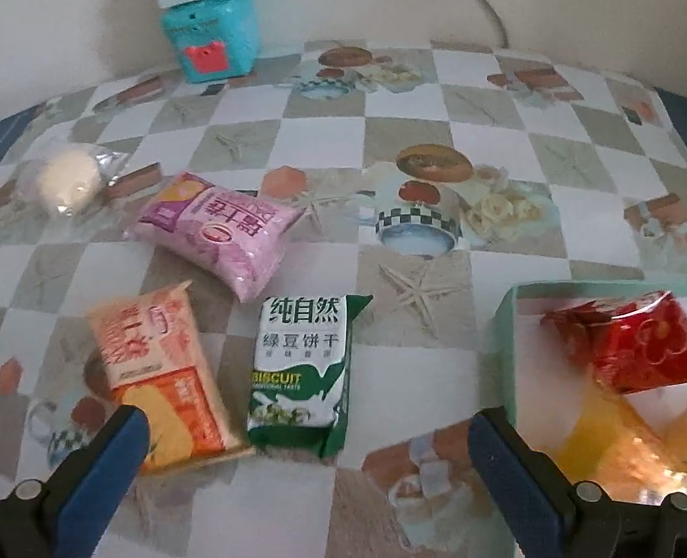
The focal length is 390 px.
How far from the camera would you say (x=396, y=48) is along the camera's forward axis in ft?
1.14

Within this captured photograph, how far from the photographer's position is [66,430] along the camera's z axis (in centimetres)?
17.1

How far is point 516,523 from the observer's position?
7.1 cm

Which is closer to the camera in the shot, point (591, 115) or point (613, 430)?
point (613, 430)

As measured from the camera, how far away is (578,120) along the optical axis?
0.928 ft

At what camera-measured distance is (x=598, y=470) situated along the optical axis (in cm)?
10.8

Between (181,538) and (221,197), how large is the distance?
0.606 ft

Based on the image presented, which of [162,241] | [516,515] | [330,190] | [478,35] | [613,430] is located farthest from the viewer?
[478,35]

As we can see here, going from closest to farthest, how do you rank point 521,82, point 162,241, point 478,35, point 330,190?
point 162,241, point 330,190, point 521,82, point 478,35

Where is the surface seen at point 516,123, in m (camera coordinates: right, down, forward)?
(0.146, -0.129, 0.278)

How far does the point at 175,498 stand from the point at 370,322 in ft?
0.45

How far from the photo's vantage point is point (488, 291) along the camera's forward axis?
0.670 ft

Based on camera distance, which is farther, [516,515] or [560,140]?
[560,140]

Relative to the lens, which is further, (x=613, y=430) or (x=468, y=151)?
(x=468, y=151)

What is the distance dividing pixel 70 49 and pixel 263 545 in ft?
1.87

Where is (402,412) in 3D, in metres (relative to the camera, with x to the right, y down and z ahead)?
(0.029, 0.064, 0.175)

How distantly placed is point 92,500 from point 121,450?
0.02 m

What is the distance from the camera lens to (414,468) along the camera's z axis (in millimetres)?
160

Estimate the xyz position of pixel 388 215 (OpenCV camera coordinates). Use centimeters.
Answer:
(2.8, -3.9, 23.4)

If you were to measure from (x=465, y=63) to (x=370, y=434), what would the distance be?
34.6cm

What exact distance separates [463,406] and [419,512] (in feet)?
0.18

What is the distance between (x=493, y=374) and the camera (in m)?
0.18

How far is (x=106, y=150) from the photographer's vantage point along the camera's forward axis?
27.6 centimetres
